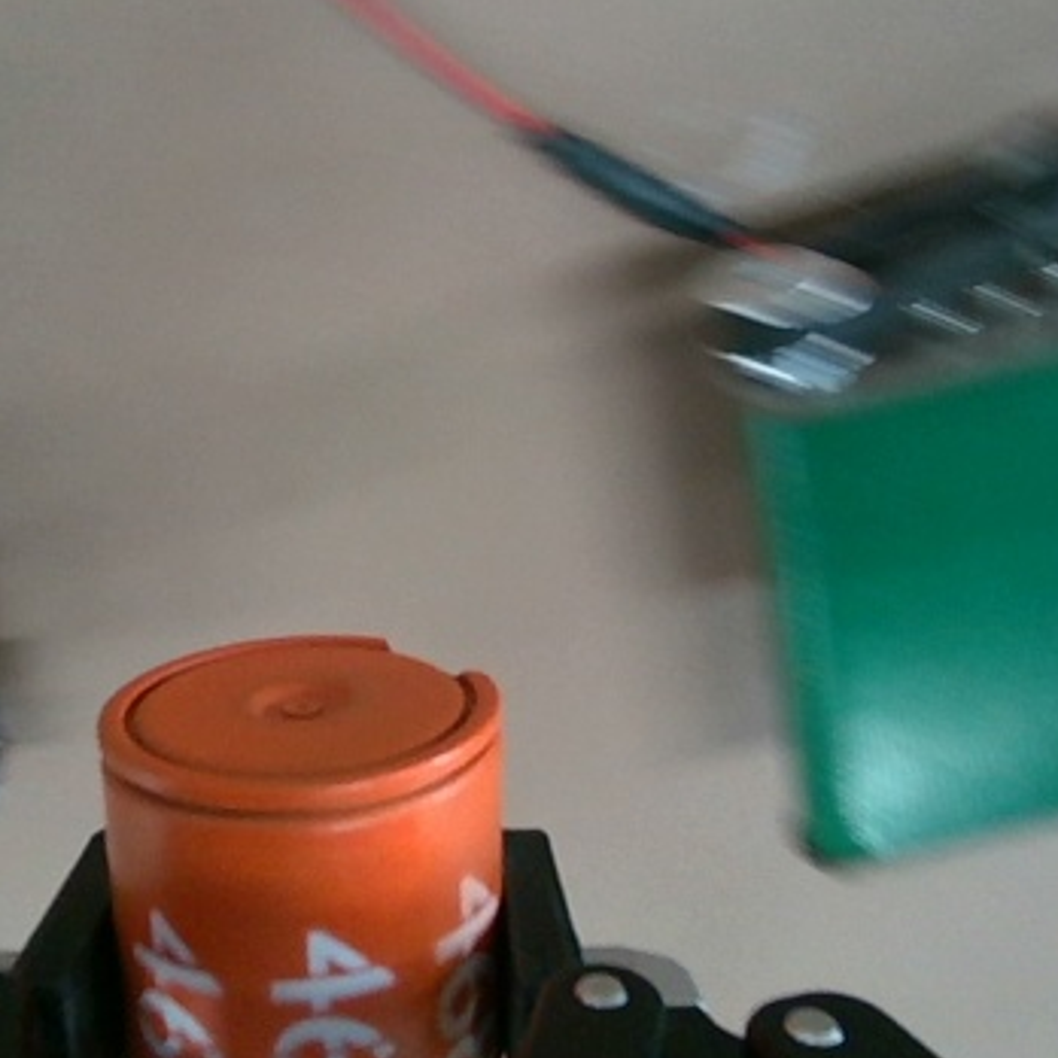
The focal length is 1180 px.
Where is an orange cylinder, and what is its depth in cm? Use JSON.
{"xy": [302, 871], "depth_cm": 11.6}
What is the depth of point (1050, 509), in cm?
27.1
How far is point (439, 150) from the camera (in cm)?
28.9
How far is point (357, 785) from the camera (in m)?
0.116
